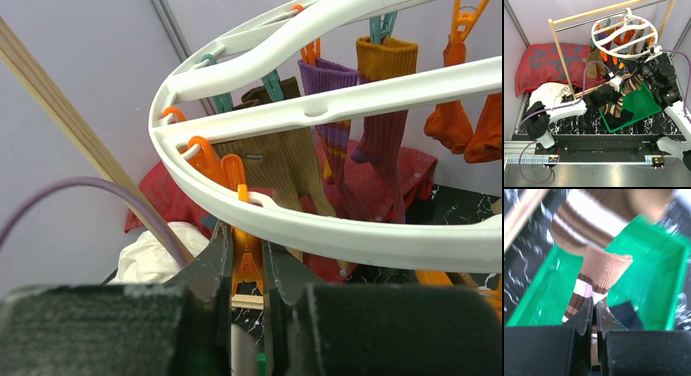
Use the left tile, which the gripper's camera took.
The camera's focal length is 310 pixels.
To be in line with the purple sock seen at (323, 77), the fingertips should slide 7.5 cm right.
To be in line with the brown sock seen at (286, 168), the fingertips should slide 4.2 cm right.
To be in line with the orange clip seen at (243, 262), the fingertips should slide 0.3 cm left.
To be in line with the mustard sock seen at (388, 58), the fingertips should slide 14.3 cm right.
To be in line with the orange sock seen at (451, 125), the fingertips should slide 22.8 cm right.
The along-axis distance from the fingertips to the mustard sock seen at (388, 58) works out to 22.9 cm.
